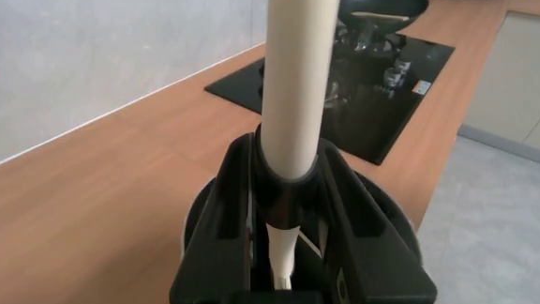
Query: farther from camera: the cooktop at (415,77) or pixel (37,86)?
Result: the cooktop at (415,77)
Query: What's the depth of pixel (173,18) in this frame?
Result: about 59.8 centimetres
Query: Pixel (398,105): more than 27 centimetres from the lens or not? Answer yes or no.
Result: yes
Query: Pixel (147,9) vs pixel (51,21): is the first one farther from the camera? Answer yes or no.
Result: yes
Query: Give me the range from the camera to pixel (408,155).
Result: about 51.3 centimetres
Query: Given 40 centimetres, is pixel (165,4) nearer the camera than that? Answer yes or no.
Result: no
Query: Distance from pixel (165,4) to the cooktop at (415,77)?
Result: about 57.6 centimetres
